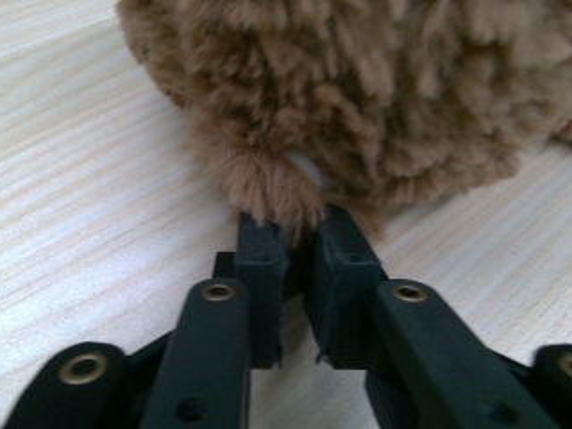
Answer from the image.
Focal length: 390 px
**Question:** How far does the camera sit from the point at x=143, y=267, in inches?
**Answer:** 4.4 in

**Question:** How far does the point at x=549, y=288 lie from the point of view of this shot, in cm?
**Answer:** 12.2 cm

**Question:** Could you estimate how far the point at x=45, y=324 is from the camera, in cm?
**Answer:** 10.0 cm

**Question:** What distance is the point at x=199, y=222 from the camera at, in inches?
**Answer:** 4.8 in

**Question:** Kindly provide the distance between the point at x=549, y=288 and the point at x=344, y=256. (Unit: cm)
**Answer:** 8.4 cm

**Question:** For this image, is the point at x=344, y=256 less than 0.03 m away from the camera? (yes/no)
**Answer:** No

